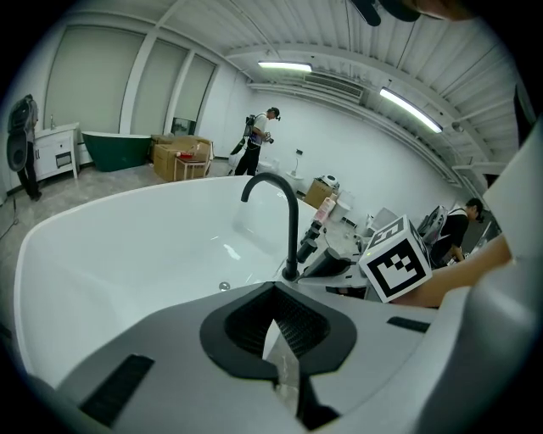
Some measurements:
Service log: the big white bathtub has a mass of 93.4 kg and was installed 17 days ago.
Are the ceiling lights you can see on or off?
They are on

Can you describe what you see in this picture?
A gripper is held over the edge of a large white bathtub with a black faucet, in a bright white room where several people, cardboard boxes and a dark green tub are visible in the background.

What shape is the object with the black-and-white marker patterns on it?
A cube

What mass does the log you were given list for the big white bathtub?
93.4 kg

What is the depth value of the faucet at (293, 222)? In m, please. A rough figure will do.
0.3 m

